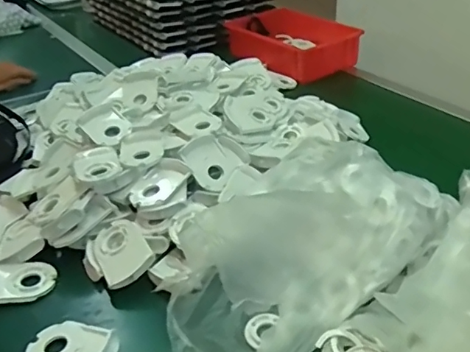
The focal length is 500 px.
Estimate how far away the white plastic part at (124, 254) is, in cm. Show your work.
Opposite edges: (101, 229), (137, 279)
Physical size ≈ 7.1 cm
Size in the image = sqrt((137 - 101)^2 + (279 - 229)^2) = 62 px
Distance from the camera = focal length * physical size / size in the image = 500 * 7.1 / 62 = 57.3 cm
